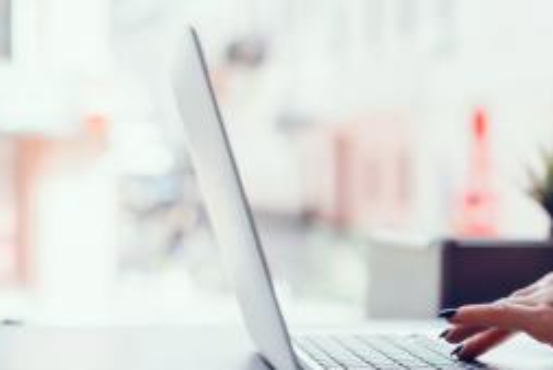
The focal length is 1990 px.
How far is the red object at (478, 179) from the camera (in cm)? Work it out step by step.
Edges: (483, 107), (477, 237)
Physical span ≈ 26.9 cm
Span in pixels = √((483 − 477)² + (237 − 107)²) = 130 px
Distance = focal length × physical span / span in pixels = 1990 × 26.9 / 130 = 411.8 cm
